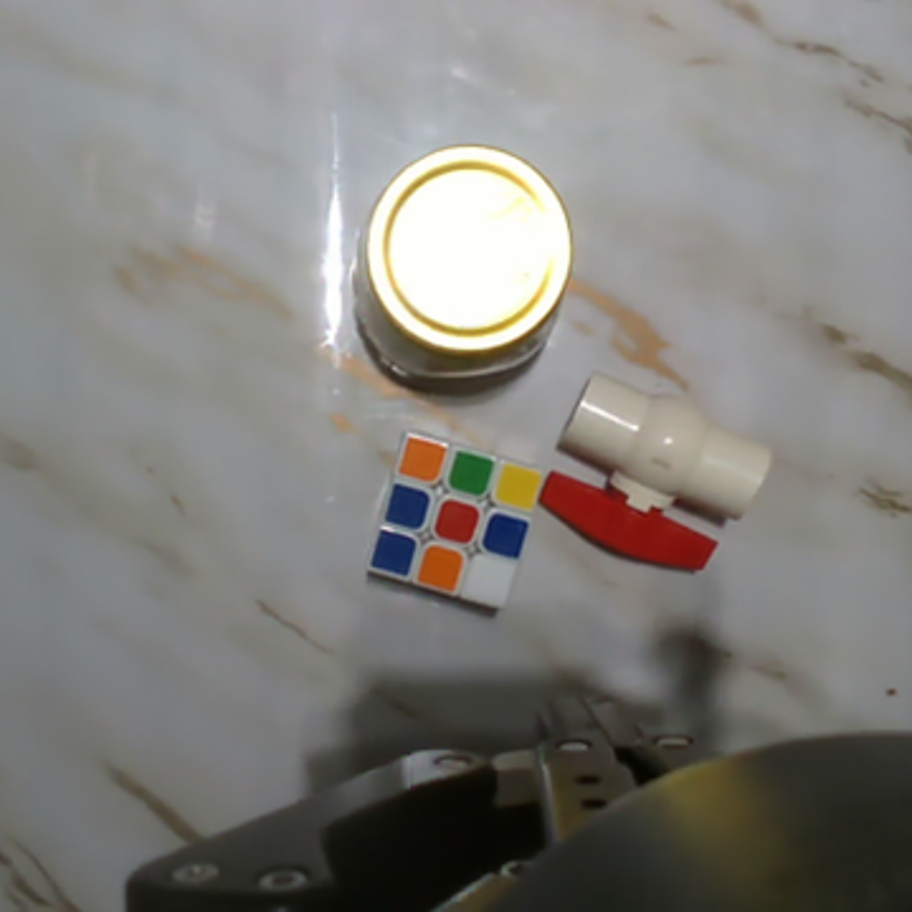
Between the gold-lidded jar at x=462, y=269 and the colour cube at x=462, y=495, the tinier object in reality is the colour cube.
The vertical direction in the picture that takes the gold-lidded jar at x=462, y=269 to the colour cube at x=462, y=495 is down.
